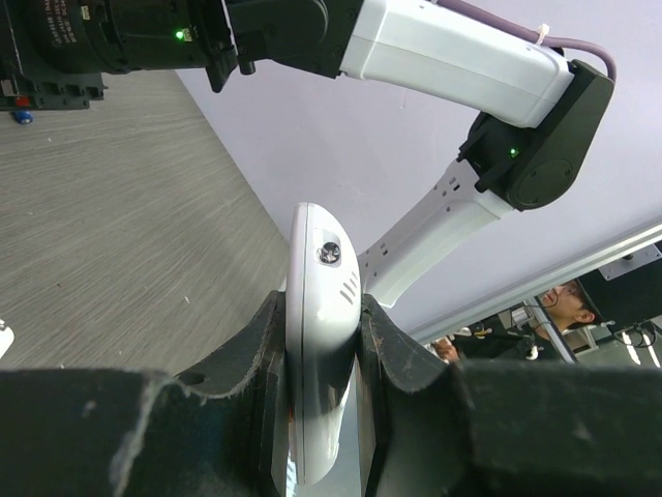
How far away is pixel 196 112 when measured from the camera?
68.0 cm

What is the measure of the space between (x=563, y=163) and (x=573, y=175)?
0.069ft

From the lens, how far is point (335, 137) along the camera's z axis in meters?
0.731

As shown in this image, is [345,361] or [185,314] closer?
[345,361]

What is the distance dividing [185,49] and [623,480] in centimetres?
27.1

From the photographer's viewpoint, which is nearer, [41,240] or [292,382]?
[292,382]

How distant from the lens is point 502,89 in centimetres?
30.0

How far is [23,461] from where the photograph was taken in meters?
0.029

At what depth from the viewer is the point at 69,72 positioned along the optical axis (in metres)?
0.261

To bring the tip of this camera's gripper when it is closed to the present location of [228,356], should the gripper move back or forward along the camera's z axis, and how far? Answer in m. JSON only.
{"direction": "back", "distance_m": 0.062}

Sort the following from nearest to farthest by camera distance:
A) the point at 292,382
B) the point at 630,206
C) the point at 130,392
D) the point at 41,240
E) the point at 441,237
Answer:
1. the point at 130,392
2. the point at 292,382
3. the point at 41,240
4. the point at 441,237
5. the point at 630,206

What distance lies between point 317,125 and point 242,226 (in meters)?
0.235

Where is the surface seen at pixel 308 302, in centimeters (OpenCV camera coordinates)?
(-0.5, 1.2, 9.3)

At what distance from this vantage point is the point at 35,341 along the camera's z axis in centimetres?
26.5

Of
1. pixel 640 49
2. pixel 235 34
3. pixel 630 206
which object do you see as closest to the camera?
pixel 235 34

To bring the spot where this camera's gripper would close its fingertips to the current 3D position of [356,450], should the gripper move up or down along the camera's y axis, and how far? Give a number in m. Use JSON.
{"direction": "down", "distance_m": 0.280}

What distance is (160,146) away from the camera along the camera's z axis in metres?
0.528

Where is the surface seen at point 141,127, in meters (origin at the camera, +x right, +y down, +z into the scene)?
(-0.240, -0.154, 0.507)

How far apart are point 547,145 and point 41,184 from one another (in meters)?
0.411

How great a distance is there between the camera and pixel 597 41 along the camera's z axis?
64.8 cm

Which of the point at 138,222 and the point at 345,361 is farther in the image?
the point at 138,222

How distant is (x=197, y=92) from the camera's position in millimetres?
712

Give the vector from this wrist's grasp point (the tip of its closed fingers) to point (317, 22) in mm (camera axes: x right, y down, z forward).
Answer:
(-5, -145, 74)

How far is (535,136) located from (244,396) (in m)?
0.340

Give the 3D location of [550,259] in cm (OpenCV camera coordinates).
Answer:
(42.8, 1.7, 78.9)

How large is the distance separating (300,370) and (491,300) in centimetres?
78.4

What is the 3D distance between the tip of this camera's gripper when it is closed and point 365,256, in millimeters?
328
